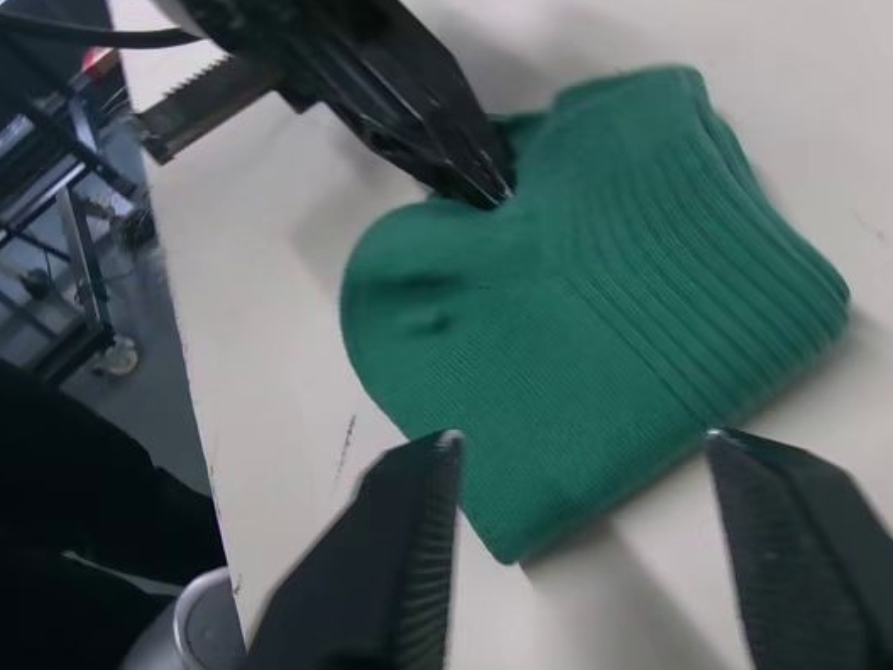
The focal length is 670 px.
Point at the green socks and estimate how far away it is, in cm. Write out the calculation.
Pixel: (582, 298)
Opposite edges: (397, 427), (754, 176)
Size in the image = √((754 − 397)² + (427 − 176)²) = 436 px
Physical size ≈ 9.7 cm
Depth = focal length × physical size ÷ size in the image = 670 × 9.7 ÷ 436 = 14.9 cm
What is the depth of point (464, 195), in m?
0.17
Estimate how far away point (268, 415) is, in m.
0.19
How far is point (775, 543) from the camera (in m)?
0.07
